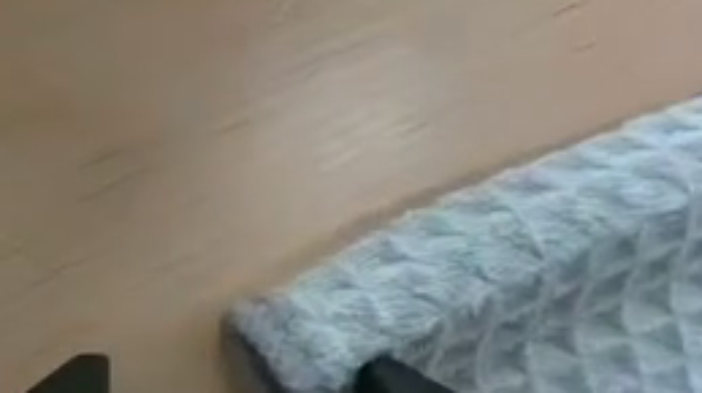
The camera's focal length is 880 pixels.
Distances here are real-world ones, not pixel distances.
| line length the spot at pixel <527, 237> to the spot at pixel <6, 277> | 6.9 cm |
| more distant of the spot at pixel <668, 361> / the spot at pixel <6, 277> | the spot at pixel <668, 361> |
| how much farther the spot at pixel <497, 150> is than the spot at pixel <9, 93> | 2.6 cm |
| lens-to-spot at pixel <527, 237> distance | 12.5 cm |
